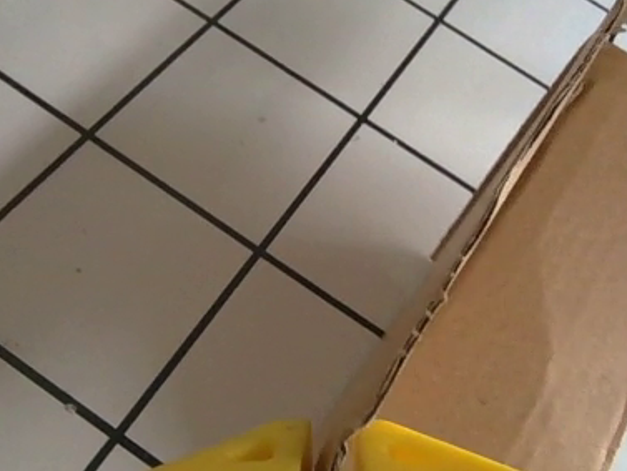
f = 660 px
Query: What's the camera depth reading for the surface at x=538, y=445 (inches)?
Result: The surface at x=538, y=445 sits about 4.9 inches away.
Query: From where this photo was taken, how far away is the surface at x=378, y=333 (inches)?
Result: Somewhere near 11.9 inches.
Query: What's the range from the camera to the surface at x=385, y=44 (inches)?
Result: 15.1 inches from the camera.
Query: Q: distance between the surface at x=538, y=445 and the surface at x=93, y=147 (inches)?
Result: My estimate is 9.9 inches.
